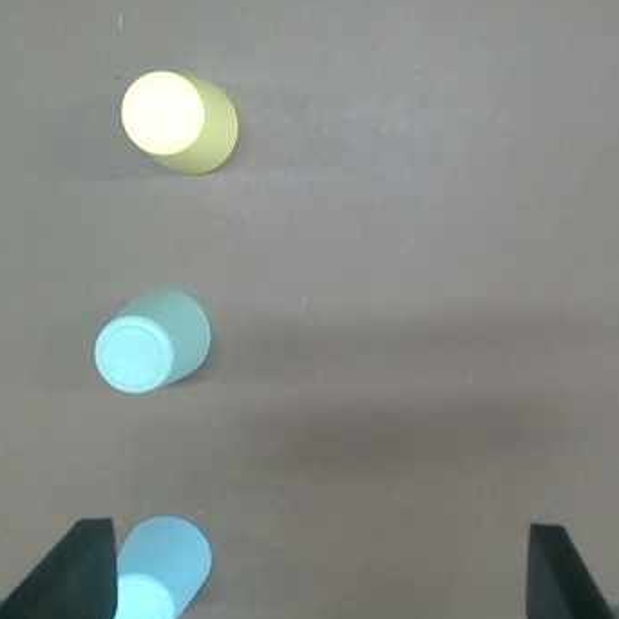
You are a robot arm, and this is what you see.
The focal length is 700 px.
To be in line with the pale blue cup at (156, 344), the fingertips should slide 13.9 cm to the left.
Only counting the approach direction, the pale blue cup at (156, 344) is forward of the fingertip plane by 32.7 cm.
